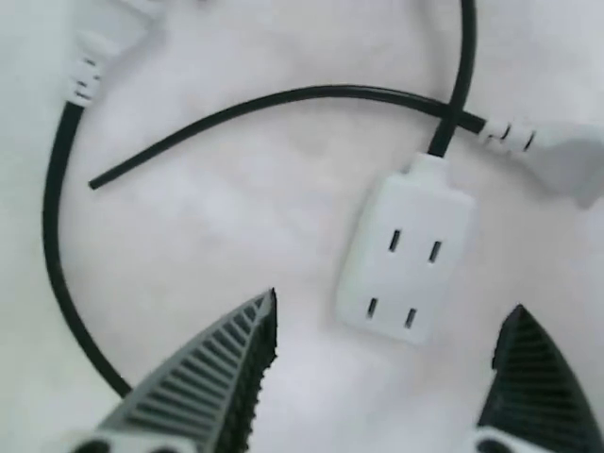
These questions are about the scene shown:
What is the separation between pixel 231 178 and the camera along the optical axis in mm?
143

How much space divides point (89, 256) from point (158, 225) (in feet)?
0.09

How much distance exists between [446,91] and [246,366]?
10.0cm

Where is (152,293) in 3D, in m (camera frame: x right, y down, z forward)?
(-0.054, 0.023, 0.152)

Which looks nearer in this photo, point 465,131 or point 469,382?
point 465,131

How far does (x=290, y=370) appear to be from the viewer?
0.520 feet

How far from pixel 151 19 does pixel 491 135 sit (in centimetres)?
11.1

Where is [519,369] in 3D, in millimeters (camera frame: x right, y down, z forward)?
(46, 30, 92)

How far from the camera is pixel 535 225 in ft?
0.46

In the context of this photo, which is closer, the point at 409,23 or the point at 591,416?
the point at 591,416

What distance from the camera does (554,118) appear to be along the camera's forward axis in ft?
0.43

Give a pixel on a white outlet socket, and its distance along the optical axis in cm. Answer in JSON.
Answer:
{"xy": [406, 260], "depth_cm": 14.2}

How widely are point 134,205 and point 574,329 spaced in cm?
15.7

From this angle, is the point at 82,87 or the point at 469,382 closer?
the point at 82,87

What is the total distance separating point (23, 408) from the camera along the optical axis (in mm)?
169

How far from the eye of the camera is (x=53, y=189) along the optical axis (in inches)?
5.69

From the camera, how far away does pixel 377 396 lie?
16.1 centimetres

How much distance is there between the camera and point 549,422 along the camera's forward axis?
0.08 meters
